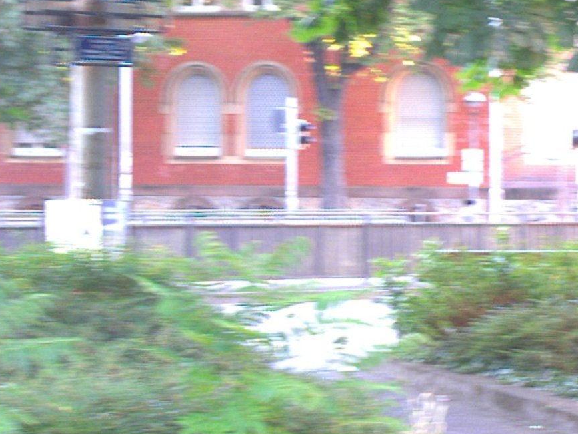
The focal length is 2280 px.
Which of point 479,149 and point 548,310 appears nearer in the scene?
point 548,310

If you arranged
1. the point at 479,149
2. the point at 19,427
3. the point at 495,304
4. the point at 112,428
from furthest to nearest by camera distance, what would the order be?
the point at 479,149, the point at 495,304, the point at 112,428, the point at 19,427

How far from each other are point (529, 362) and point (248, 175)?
162 feet

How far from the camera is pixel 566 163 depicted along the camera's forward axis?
62.0m

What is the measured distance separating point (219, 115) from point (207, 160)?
1.33m

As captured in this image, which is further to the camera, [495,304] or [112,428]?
[495,304]

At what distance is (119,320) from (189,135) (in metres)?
51.8

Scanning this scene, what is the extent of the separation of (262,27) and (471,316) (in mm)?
48292

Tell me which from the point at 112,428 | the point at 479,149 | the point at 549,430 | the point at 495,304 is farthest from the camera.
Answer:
the point at 479,149

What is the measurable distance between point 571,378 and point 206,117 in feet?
166

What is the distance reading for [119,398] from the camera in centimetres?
918

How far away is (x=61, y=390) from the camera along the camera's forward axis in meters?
10.2

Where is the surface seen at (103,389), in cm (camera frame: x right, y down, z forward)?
(-75, 69, 925)

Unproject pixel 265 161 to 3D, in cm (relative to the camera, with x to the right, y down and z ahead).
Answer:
(-67, -154, 6365)

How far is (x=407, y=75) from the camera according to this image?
192 feet

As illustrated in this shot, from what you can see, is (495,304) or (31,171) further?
(31,171)

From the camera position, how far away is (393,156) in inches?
2452

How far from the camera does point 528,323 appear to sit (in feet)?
48.2

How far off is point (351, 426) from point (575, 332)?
562cm

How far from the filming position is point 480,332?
51.5 feet

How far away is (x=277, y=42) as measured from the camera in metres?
63.5

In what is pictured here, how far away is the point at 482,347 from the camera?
15.2m

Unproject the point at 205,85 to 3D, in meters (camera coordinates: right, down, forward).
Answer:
(-2.36, -3.68, 64.23)
